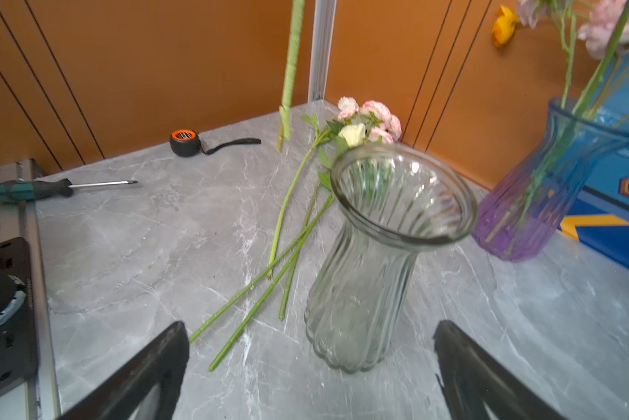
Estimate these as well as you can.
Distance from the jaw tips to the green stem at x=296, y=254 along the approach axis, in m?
0.232 m in the pointing direction.
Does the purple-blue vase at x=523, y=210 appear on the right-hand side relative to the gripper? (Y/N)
Y
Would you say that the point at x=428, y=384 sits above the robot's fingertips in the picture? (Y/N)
N.
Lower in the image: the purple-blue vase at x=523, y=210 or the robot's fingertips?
The robot's fingertips are lower in the image.
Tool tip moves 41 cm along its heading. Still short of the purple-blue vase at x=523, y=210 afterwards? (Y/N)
N
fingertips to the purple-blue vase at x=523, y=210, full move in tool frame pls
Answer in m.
You'd move 0.319 m right, 0.104 m down and 0.252 m forward.
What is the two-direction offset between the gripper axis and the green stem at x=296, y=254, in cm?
The alignment correction needed for the green stem at x=296, y=254 in the gripper's own frame is 1.9 cm left and 16.1 cm down.
